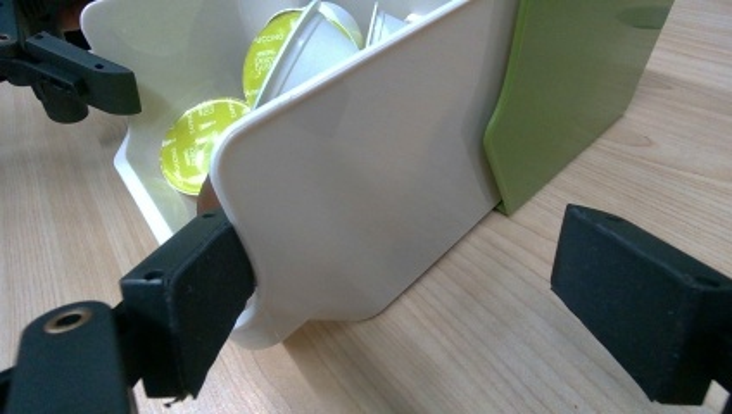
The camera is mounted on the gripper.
<question>The white box located at <363, 192>: less than 4 cm from camera?</question>
<answer>nope</answer>
<question>Who's farther from the camera here, the point at <605, 321> or the point at <166, 147>? Reply in plain English.</question>
<answer>Probably the point at <166, 147>.</answer>
<question>Tell me the distance from the viewpoint to the point at <176, 21>. Measure in centimetres. A rough figure will do. Reply in plain English.</question>
<answer>Maybe 17 cm.</answer>
<question>How far away from the viewer does the point at <38, 175> sit, in centimetres? A rough figure will do. Reply in plain English.</question>
<answer>The camera is 28 cm from the point at <38, 175>.</answer>
<question>Is the camera more than 4.1 cm away from the point at <254, 307>?</question>
<answer>yep</answer>
